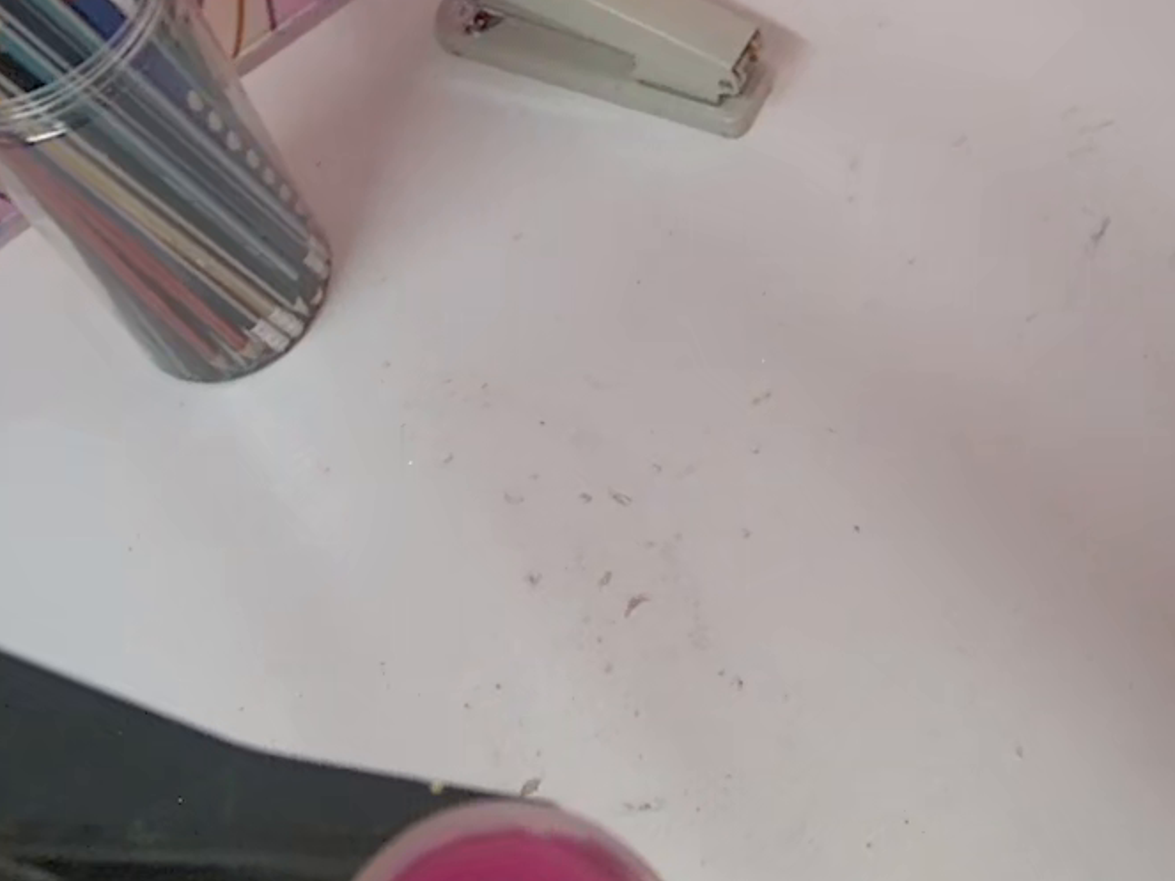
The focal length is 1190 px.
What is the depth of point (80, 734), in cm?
11.3
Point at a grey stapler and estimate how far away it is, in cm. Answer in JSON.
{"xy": [559, 13], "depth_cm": 47.3}
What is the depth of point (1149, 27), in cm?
44.9
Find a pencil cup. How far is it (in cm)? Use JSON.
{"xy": [133, 153], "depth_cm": 37.9}
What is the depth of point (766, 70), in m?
0.476
